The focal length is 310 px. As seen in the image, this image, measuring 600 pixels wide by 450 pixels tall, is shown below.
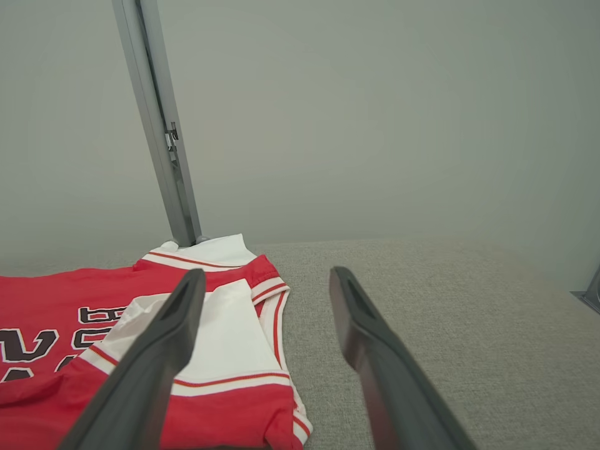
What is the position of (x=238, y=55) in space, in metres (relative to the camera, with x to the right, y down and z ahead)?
(-0.113, -0.306, 0.573)

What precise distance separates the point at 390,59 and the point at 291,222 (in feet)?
1.189

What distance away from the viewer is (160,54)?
22.20 inches

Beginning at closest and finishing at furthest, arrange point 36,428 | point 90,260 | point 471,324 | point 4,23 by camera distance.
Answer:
point 36,428 → point 471,324 → point 90,260 → point 4,23

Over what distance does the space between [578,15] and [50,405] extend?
882 mm

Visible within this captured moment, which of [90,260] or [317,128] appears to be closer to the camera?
[90,260]

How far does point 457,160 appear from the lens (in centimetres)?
67.1

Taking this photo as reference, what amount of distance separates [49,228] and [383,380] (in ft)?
2.912

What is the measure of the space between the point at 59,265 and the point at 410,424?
0.488m

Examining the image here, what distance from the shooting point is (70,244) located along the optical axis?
70.9 centimetres

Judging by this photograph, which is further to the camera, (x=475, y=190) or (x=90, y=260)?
(x=475, y=190)

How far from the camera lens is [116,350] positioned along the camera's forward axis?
21.1 centimetres

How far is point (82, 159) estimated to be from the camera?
62.5cm

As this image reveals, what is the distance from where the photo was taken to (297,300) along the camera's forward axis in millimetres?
306

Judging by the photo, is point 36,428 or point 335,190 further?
point 335,190

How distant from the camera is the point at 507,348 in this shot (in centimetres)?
26.1

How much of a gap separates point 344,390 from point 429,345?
88mm

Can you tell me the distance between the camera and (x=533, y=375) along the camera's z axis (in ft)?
0.778

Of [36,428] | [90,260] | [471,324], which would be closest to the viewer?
[36,428]

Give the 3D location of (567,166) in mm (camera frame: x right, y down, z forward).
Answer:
(535, -116, 677)

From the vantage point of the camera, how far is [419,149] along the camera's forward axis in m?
0.658

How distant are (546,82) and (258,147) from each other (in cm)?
53.8

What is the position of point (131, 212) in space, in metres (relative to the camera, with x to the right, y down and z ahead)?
(-0.394, -0.030, 0.684)
